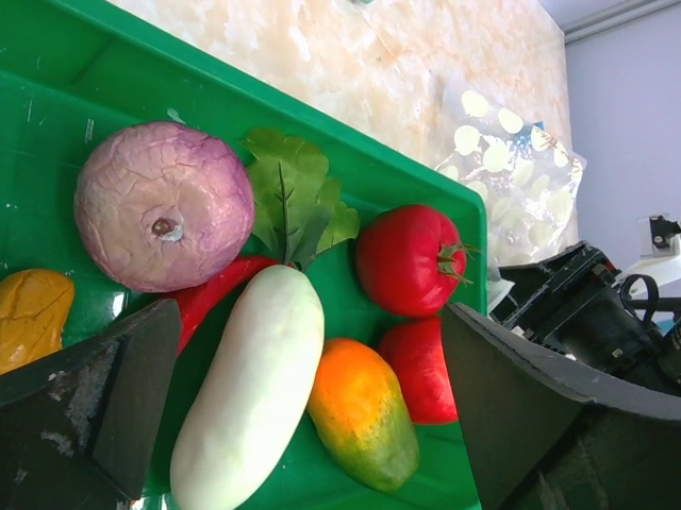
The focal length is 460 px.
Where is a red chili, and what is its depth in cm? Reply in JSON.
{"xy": [197, 298], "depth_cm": 22.3}
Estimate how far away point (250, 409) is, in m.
0.210
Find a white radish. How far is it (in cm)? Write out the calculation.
Location: (244, 414)
Edge pixels: (207, 376), (301, 416)
Span in pixels = sqrt((301 - 207)^2 + (416 - 376)^2) = 102 px
Physical span: about 5.0 cm
Depth = focal length * physical span / span in pixels = 460 * 5.0 / 102 = 22.5 cm
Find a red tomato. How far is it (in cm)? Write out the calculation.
Location: (410, 250)
Edge pixels: (411, 205), (411, 316)
Span in pixels = 316 - 205 = 111 px
Physical span: about 7.5 cm
Depth = focal length * physical span / span in pixels = 460 * 7.5 / 111 = 31.1 cm
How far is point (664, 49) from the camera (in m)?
0.751
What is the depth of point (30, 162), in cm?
19.9
